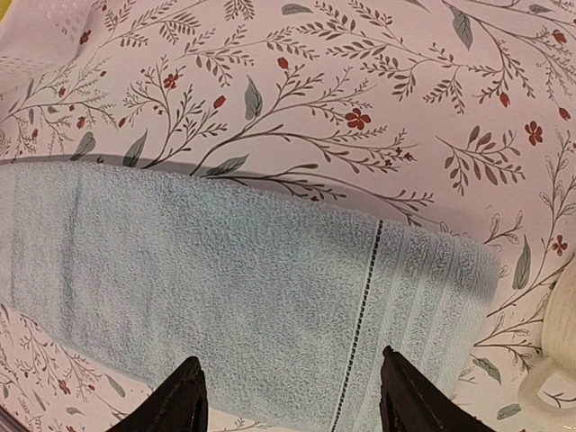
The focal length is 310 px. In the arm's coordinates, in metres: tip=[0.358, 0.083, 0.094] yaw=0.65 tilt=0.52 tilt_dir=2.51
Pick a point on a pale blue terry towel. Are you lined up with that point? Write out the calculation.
Pale blue terry towel: pixel (147, 269)
Where the gripper would land: (314, 310)
Offset right in the image ≈ -0.112 m
Offset up in the image ≈ 0.023 m
Image right, in the arm's axes = (cos(yaw), sin(yaw)) = (cos(0.65), sin(0.65)) = (0.796, 0.605)
Image up, in the arm's axes = (-sin(yaw), cos(yaw)) = (-0.605, 0.796)
Move = offset right × image right + offset up × image up = -0.112 × (0.796, 0.605) + 0.023 × (-0.605, 0.796) = (-0.103, -0.049) m
New position = tip + move = (0.358, 0.083) + (-0.103, -0.049) = (0.255, 0.034) m
Distance to move = √((-0.103)² + (-0.049)²) = 0.114 m
Lined up (within 0.02 m)? 0.114 ≥ 0.02, so no
